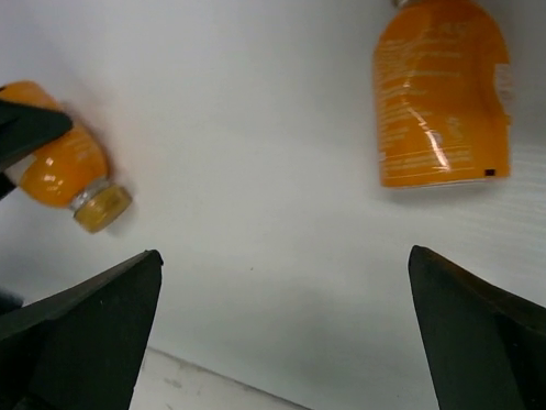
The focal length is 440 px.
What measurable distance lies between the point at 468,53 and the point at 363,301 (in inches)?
6.38

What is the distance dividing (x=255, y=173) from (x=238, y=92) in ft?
0.18

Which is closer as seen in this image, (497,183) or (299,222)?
(497,183)

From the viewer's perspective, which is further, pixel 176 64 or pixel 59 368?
pixel 176 64

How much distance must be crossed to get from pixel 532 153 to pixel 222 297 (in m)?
0.23

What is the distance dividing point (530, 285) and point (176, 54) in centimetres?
27.5

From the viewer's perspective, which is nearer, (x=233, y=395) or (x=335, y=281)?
(x=335, y=281)

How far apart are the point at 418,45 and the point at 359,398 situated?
22.7 centimetres

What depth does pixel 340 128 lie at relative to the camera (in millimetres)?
268

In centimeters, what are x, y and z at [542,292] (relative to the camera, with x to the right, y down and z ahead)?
(14.8, 4.8, 22.8)

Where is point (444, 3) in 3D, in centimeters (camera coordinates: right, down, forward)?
(7.7, -9.0, 18.9)

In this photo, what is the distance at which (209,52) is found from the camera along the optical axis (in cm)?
30.3

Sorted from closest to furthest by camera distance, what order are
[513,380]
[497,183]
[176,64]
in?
1. [513,380]
2. [497,183]
3. [176,64]

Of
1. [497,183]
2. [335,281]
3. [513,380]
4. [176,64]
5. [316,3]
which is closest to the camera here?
[513,380]

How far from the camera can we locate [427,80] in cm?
18.6

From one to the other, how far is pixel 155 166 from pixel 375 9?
7.73 inches

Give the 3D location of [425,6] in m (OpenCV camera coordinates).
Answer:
(0.069, -0.091, 0.192)

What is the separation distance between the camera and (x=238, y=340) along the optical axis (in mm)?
331

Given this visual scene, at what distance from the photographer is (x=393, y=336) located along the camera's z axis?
10.73 inches

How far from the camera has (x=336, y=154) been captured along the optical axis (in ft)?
0.89

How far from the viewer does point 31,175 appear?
317 mm

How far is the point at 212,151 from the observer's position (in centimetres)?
31.5

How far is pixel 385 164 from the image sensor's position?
8.12 inches
